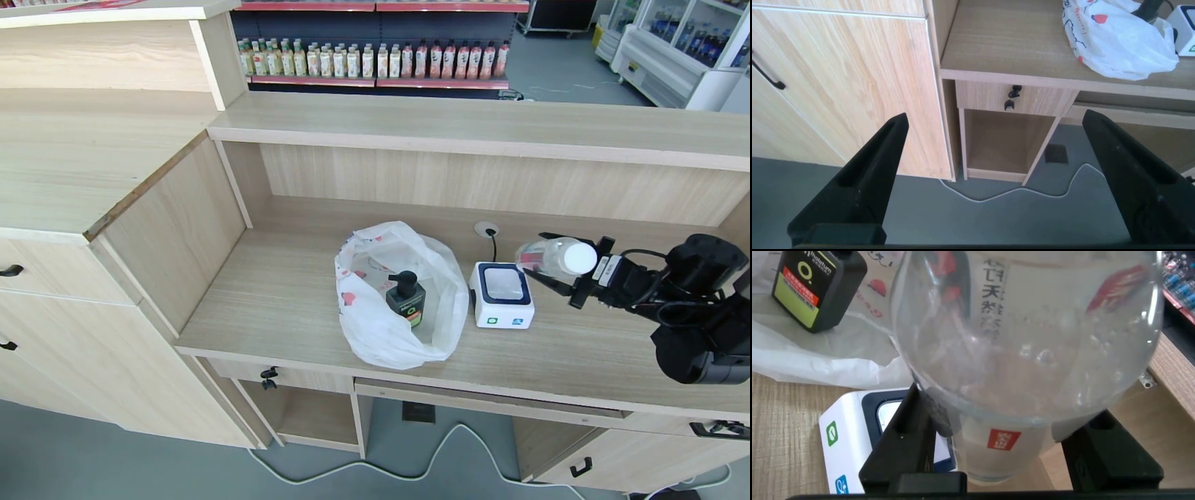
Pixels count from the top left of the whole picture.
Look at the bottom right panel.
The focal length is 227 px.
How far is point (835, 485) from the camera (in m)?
0.169
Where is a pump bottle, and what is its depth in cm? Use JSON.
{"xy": [817, 285], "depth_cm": 21.8}
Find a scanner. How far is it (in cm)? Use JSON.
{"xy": [871, 411], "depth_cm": 18.1}
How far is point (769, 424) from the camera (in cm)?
17.7
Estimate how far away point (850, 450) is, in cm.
16.4
